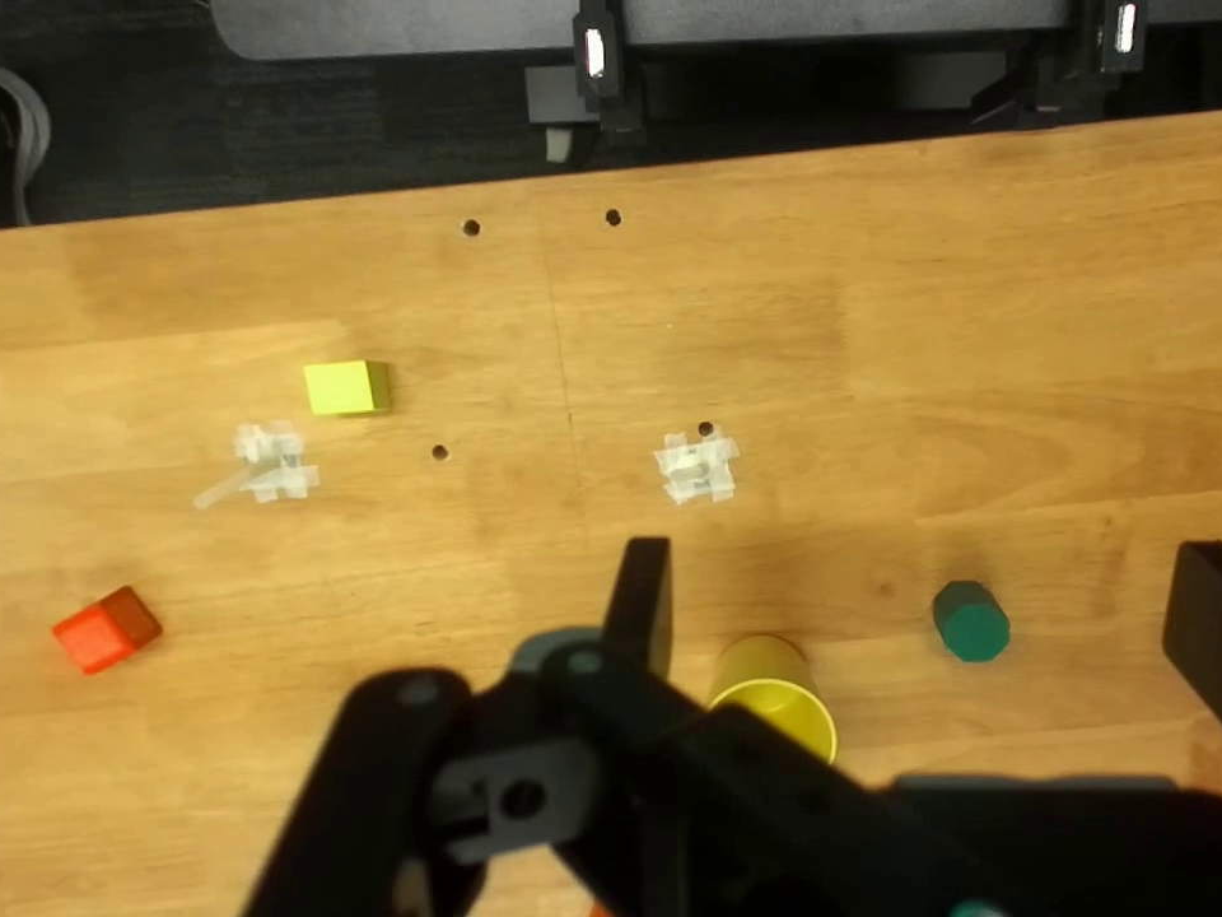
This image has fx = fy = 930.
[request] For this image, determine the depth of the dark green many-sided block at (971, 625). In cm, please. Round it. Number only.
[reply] 55
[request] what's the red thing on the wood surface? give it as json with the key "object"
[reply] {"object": "block"}
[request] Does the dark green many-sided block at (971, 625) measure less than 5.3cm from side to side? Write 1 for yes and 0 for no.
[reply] 1
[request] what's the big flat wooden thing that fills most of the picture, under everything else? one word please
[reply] table
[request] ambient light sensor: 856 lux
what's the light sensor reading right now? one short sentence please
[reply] the light sensor is reading 856 lux.
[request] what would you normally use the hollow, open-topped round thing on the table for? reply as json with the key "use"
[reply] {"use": "holding drinks"}
